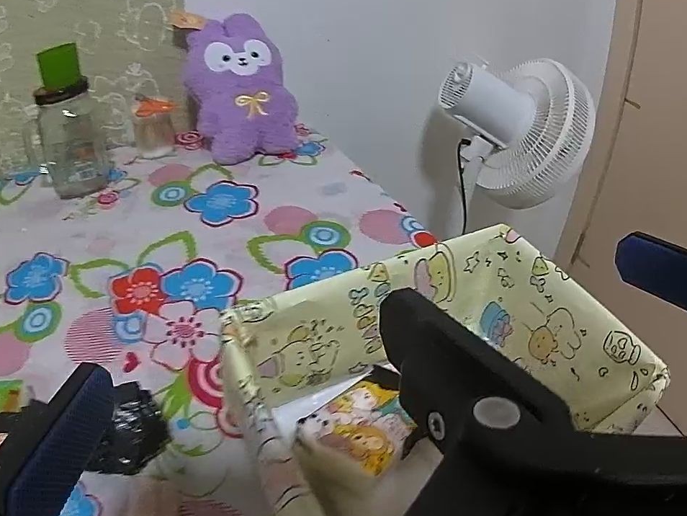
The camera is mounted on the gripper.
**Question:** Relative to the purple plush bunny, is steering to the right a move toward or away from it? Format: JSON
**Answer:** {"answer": "away from"}

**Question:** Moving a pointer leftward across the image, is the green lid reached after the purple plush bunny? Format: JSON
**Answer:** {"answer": "yes"}

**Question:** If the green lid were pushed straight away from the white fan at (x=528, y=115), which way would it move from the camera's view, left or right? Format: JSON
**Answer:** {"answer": "left"}

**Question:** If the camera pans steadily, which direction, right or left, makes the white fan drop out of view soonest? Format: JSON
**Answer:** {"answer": "left"}

